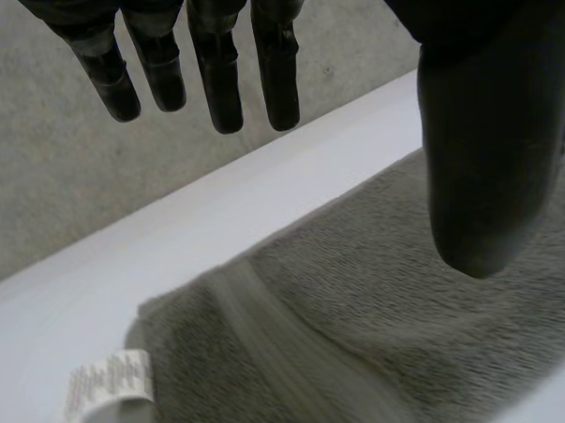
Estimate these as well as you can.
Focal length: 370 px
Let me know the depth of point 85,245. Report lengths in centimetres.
54.2 centimetres.
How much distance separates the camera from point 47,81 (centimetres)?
52.6 centimetres.
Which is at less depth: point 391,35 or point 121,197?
Point 121,197.
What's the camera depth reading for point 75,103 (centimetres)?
54.8 centimetres.
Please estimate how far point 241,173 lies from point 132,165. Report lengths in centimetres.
18.1 centimetres.
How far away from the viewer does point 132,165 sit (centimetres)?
60.2 centimetres.
